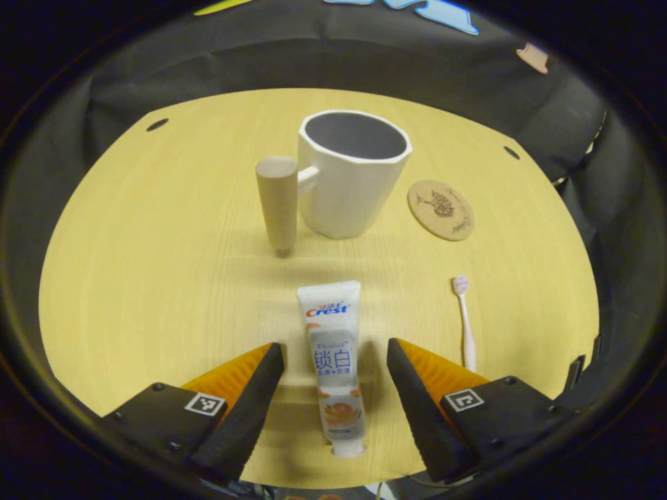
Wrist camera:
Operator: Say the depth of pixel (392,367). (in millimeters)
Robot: about 126 mm
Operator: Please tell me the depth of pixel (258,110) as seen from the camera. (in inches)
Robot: about 13.1 in
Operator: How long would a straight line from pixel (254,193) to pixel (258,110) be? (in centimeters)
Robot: about 26.6 cm
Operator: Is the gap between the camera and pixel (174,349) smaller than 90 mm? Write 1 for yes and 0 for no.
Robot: 0
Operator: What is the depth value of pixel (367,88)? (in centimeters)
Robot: about 44.7 cm
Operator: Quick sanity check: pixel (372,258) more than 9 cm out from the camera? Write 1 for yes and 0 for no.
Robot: 1
